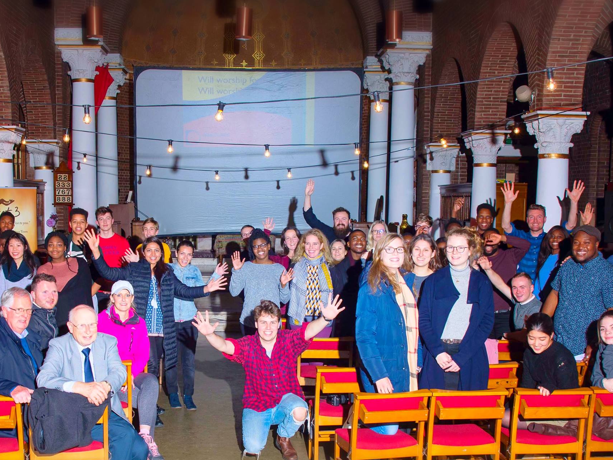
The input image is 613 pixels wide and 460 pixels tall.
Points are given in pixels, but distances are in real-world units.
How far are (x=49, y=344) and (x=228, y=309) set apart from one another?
228 inches

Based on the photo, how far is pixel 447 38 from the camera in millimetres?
12875

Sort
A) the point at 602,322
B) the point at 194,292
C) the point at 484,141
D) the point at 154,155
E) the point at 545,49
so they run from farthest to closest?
the point at 154,155, the point at 484,141, the point at 545,49, the point at 194,292, the point at 602,322

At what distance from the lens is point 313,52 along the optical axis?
17.1 meters

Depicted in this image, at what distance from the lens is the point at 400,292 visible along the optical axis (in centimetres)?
392

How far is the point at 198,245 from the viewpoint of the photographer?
16.9 m

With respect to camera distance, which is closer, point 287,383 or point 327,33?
point 287,383

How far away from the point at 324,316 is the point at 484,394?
3.43 ft

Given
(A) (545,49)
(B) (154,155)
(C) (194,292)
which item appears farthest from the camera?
(B) (154,155)

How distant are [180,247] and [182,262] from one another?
0.13 meters

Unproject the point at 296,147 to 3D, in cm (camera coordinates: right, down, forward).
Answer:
(-26, -219, 1688)

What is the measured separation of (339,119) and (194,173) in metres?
4.09

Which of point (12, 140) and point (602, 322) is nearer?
point (602, 322)

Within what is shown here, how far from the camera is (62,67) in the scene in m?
14.1

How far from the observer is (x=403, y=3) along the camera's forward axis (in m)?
13.4

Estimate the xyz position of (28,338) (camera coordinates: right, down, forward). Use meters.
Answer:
(-1.76, 0.69, 3.94)

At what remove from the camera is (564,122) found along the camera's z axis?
915 centimetres

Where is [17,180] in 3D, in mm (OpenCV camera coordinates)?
(-5686, -967, 12302)

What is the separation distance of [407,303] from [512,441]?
991 mm

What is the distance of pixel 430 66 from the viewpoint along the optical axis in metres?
13.9

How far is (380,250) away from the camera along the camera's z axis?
388 centimetres

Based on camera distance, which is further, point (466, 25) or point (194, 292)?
point (466, 25)

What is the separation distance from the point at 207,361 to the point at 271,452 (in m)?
2.89
